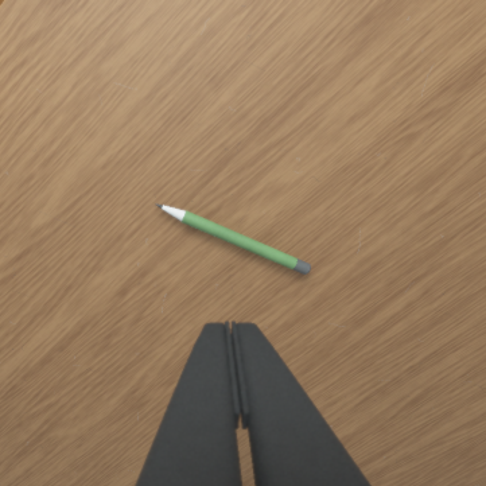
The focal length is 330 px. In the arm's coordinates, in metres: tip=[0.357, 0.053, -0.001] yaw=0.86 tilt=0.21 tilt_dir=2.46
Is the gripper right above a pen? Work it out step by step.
Pen: pixel (238, 240)
Where the gripper would land: (216, 246)
Gap right in the picture ≈ 0.012 m
Gap up in the picture ≈ 0.005 m
Picture right, in the arm's axes = (cos(yaw), sin(yaw)) = (cos(0.86), sin(0.86)) = (0.652, 0.758)
Picture up, in the arm's axes = (-sin(yaw), cos(yaw)) = (-0.758, 0.652)
Move = gap right * picture right + gap up * picture up = 0.012 * (0.652, 0.758) + 0.005 * (-0.758, 0.652) = (0.004, 0.012) m
New position = tip + move = (0.357, 0.053) + (0.004, 0.012) = (0.361, 0.065) m
Distance to move = sqrt(0.004^2 + 0.012^2) = 0.013 m
Lined up (within 0.02 m)? 0.013 < 0.02, so yes
